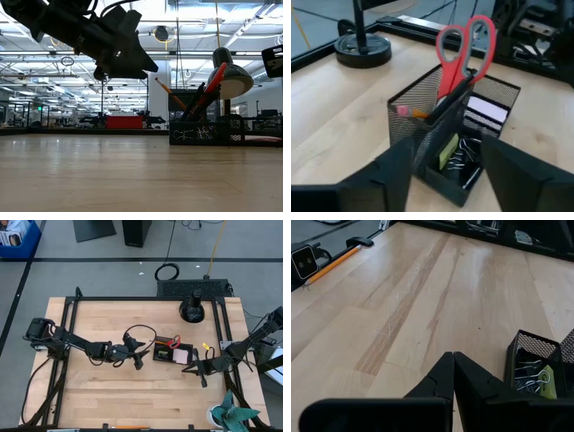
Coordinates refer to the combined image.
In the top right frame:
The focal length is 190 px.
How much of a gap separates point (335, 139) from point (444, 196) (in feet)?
0.548

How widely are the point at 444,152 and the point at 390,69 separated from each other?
9.78 inches

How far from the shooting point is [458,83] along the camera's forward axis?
0.692 ft

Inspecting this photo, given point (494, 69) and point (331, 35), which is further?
point (331, 35)

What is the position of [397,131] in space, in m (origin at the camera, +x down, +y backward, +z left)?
(0.027, -0.199, 0.036)

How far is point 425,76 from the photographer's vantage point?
8.99 inches

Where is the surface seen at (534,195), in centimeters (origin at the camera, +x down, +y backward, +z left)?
(2.9, -6.1, -3.3)

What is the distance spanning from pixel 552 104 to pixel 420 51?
1.058 feet

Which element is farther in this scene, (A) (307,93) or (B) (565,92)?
(B) (565,92)

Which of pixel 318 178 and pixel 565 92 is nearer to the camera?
pixel 318 178

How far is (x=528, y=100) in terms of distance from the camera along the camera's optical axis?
0.379 m

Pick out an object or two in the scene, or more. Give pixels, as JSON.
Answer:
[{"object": "orange pencil", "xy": [409, 111]}]

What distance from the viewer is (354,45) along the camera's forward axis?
1.370 ft

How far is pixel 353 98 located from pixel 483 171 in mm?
243

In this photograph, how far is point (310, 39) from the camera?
2.318 metres

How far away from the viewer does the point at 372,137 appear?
27.4 cm

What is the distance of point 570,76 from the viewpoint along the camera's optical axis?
0.767 ft

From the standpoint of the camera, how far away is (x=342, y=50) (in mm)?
398
